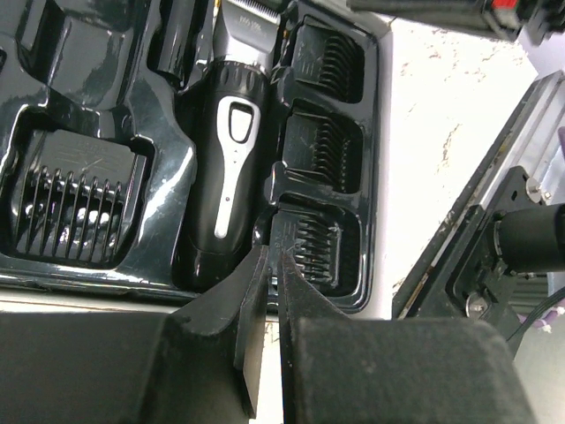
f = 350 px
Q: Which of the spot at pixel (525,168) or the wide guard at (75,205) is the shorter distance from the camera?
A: The wide guard at (75,205) is closer.
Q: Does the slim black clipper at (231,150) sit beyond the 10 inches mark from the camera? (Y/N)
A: N
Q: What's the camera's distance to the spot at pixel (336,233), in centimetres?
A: Roughly 21 centimetres from the viewpoint.
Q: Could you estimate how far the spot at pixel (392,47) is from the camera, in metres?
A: Looks like 0.24 metres.
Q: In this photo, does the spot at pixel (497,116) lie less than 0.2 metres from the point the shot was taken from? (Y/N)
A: N
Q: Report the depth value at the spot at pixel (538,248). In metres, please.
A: I'd estimate 0.31 metres.
